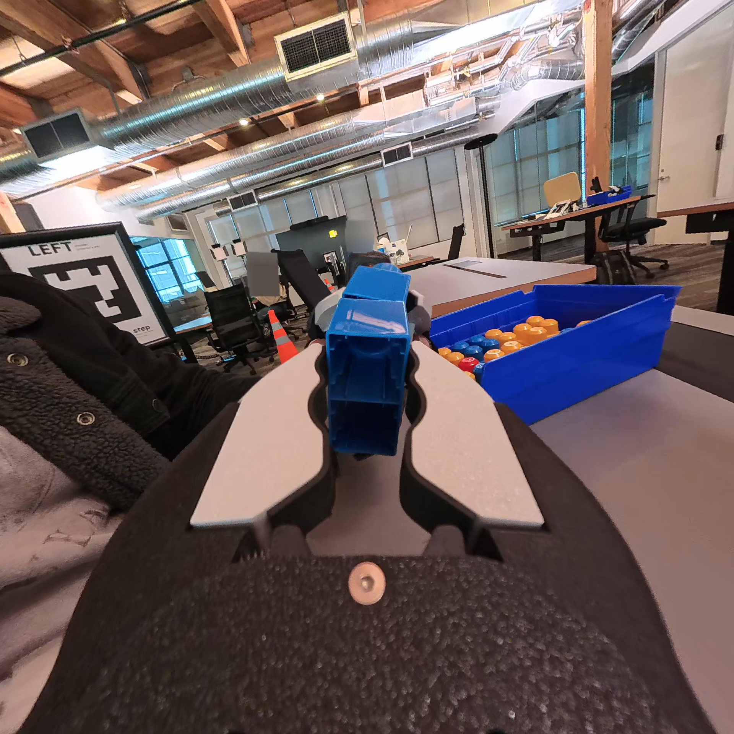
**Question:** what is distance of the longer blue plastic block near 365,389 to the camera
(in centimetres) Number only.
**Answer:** 13.0

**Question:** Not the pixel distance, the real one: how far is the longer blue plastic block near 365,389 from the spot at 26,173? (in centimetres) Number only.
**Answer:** 536.3

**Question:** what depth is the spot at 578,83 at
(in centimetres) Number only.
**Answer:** 432.5

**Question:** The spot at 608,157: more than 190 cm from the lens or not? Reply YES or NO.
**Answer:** YES

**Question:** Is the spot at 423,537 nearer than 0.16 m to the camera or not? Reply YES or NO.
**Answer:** NO

